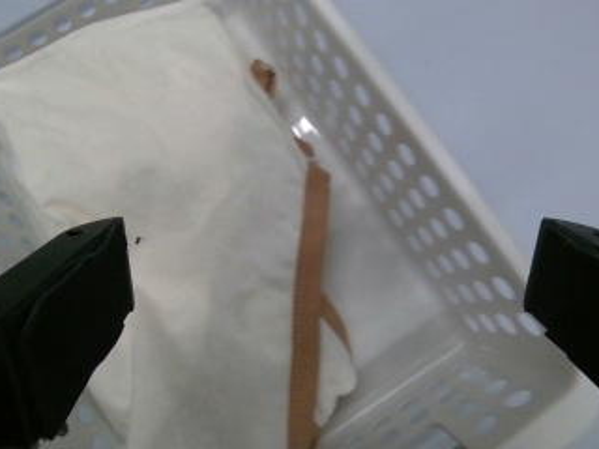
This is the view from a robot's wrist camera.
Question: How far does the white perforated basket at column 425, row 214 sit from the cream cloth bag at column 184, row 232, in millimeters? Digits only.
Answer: 110

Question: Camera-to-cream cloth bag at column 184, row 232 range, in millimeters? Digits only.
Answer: 193

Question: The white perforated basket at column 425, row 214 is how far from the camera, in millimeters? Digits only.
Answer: 162

